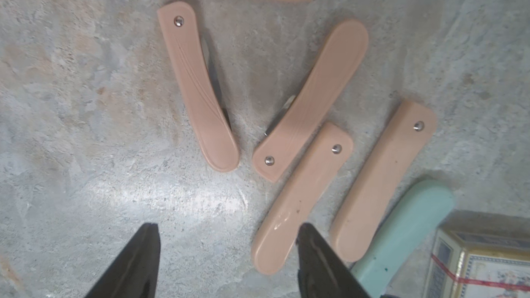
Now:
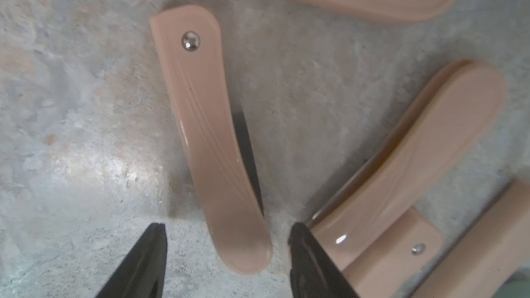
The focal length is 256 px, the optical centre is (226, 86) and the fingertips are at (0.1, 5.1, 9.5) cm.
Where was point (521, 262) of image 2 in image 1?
[421, 162]
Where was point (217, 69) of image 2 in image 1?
[194, 36]
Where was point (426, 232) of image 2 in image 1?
[339, 136]
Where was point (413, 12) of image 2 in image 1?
out of view
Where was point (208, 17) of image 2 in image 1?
[188, 7]
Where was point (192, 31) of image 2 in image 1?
[179, 16]
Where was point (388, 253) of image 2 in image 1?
[315, 154]
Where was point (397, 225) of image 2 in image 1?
[319, 132]
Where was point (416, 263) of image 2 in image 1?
[338, 160]
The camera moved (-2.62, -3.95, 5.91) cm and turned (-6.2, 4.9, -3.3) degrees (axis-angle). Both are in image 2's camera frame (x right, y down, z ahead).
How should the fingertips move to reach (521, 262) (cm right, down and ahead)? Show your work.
In image 1: (421, 162)
Lens distortion: small
Corrected for the turn = (421, 162) rotated by (6.2, -4.9, 3.3) degrees = (380, 139)
Disparity in x = 380 - 521 = -141 px
Pixels from centre = 380 - 226 = 154 px
Depth = (focal length × move right - pixels from centre × move ahead) / disparity = (256 × (-2.62) - 154 × 5.91) / (-141) = (-670.72 - 910.14) / (-141) = -1580.86 / (-141) = 11.2 cm
Right of the camera ≈ 13.0 cm
Down from the camera ≈ 7.2 cm
From the fingertips = (right, down, depth) - fingertips = (13.0, 7.2, 11.2) - (0.1, 5.1, 9.5) = (12.9, 2.1, 1.7) cm
Would the fingertips close on that exact spot? no
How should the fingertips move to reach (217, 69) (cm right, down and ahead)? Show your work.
In image 1: (194, 36)
Lens distortion: small
Corrected for the turn = (194, 36) rotated by (6.2, -4.9, 3.3) degrees = (174, 3)
Disparity in y = 3 - 69 = -66 px
Pixels from centre = 3 - 86 = -83 px
Depth = (focal length × move down - pixels from centre × move ahead) / disparity = (256 × (-3.95) - (-83) × 5.91) / (-66) = (-1011.2 - (-490.53)) / (-66) = -520.67 / (-66) = 7.9 cm
Right of the camera = (x - centre x) × depth / focal length = (217 - 226) × 7.9 / 256 = -0.3 cm
Down from the camera = (y - centre y) × depth / focal length = (69 - 86) × 7.9 / 256 = -0.5 cm
From the fingertips = (right, down, depth) - fingertips = (-0.3, -0.5, 7.9) - (0.1, 5.1, 9.5) = (-0.4, -5.6, -1.6) cm
Would the fingertips close on that exact spot? no
